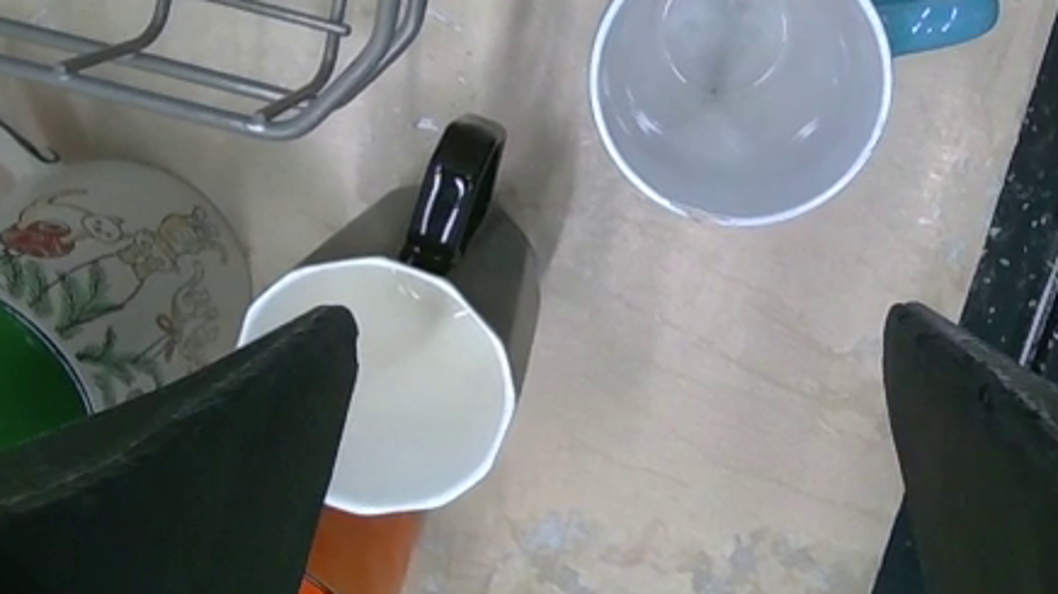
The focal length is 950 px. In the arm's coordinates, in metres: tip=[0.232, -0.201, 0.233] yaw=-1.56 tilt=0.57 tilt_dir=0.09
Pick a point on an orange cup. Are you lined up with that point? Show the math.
Orange cup: at (357, 561)
Where the gripper would land: (663, 114)
Gap right in the picture ≈ -0.113 m
Gap up in the picture ≈ -0.169 m
Picture right, in the arm's axes = (cos(yaw), sin(yaw)) = (cos(-1.56), sin(-1.56)) = (0.011, -1.000)
Picture up, in the arm's axes = (-sin(yaw), cos(yaw)) = (1.000, 0.011)
Move = gap right × picture right + gap up × picture up = -0.113 × (0.011, -1.000) + (-0.169) × (1.000, 0.011) = (-0.170, 0.111) m
New position = tip + move = (0.232, -0.201) + (-0.170, 0.111) = (0.062, -0.090) m
Length of the move = √((-0.170)² + 0.111²) = 0.203 m
Lined up (within 0.02 m)? 0.203 ≥ 0.02, so no
